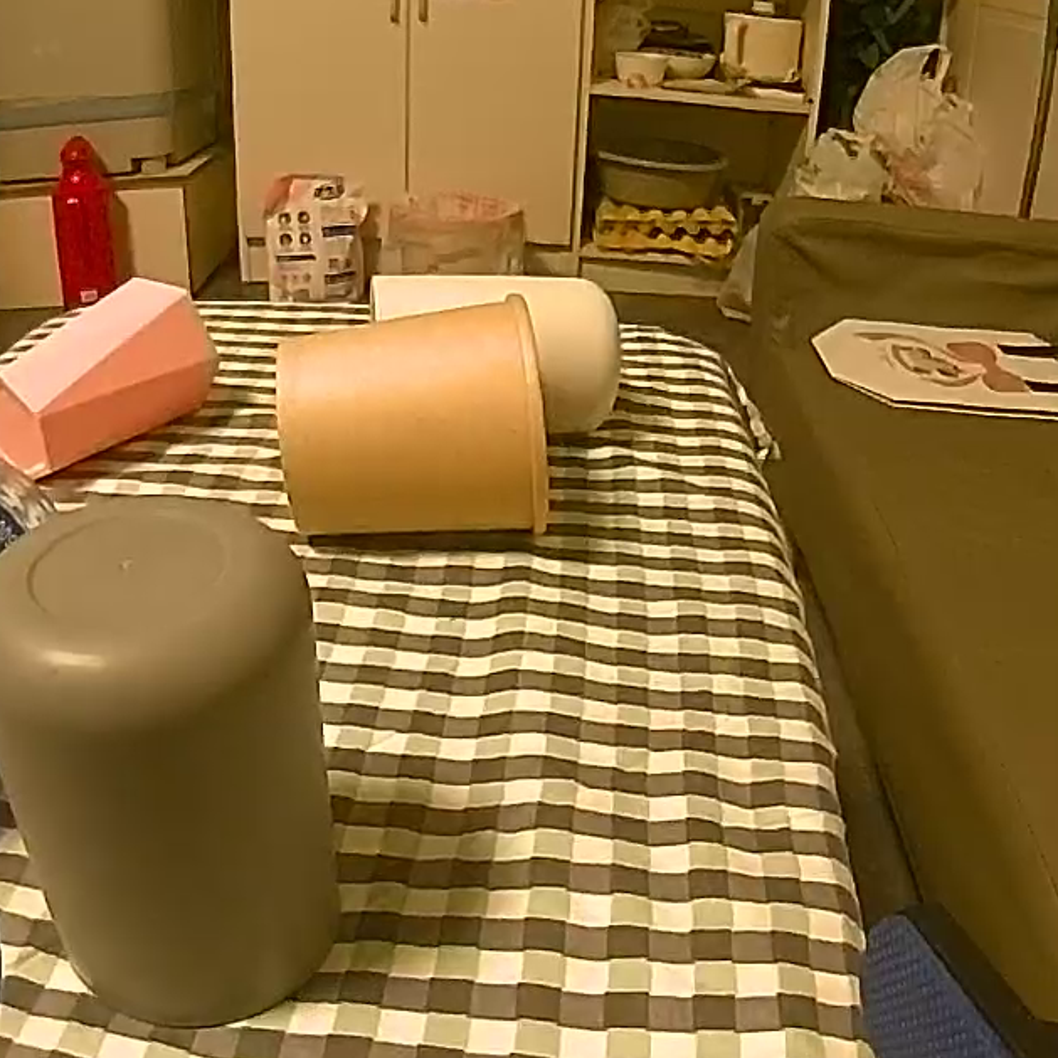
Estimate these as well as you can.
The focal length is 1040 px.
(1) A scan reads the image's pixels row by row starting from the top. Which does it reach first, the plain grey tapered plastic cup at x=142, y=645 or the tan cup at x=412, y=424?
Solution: The tan cup.
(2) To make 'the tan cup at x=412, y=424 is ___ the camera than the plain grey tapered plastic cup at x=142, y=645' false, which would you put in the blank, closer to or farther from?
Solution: Closer to.
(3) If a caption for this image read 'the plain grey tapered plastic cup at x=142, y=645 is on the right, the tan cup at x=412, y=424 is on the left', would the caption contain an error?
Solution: Yes.
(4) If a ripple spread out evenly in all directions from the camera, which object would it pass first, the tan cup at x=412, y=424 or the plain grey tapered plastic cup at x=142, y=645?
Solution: The plain grey tapered plastic cup.
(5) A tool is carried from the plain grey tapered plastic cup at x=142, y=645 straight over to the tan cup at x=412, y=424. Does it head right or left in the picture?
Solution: Right.
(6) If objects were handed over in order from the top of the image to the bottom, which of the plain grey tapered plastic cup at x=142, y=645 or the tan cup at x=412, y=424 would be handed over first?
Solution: The tan cup.
